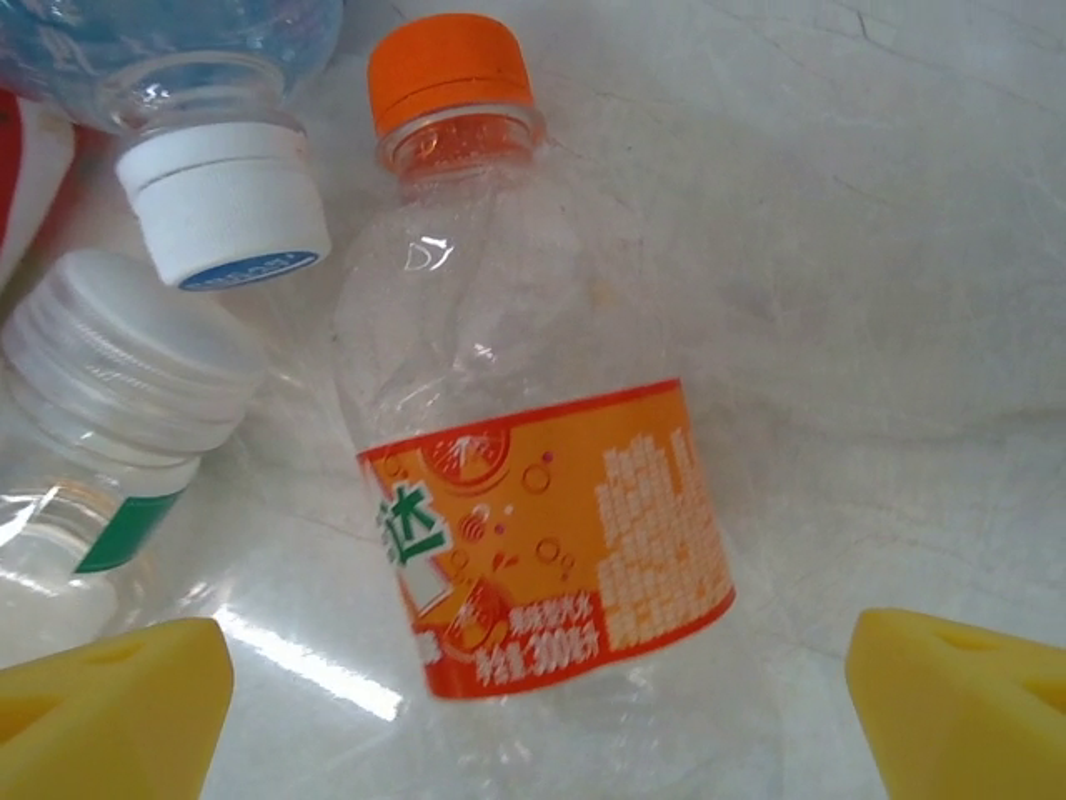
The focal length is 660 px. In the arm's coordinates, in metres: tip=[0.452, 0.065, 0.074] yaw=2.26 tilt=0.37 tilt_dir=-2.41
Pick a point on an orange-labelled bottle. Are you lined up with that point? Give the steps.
Orange-labelled bottle: at (542, 519)
Going straight down, the gripper lands at: (536, 636)
Gap right in the picture ≈ 0.001 m
Gap up in the picture ≈ 0.016 m
Picture right, in the arm's axes = (cos(yaw), sin(yaw)) = (cos(2.26), sin(2.26)) = (-0.636, 0.772)
Picture up, in the arm's axes = (-sin(yaw), cos(yaw)) = (-0.772, -0.636)
Move = gap right · picture right + gap up · picture up = 0.001 · (-0.636, 0.772) + 0.016 · (-0.772, -0.636) = (-0.013, -0.009) m
Goal = tip + move = (0.452, 0.065) + (-0.013, -0.009) = (0.439, 0.056) m
Distance to move = √((-0.013)² + (-0.009)²) = 0.016 m
Lined up (within 0.02 m)? 0.016 < 0.02, so yes
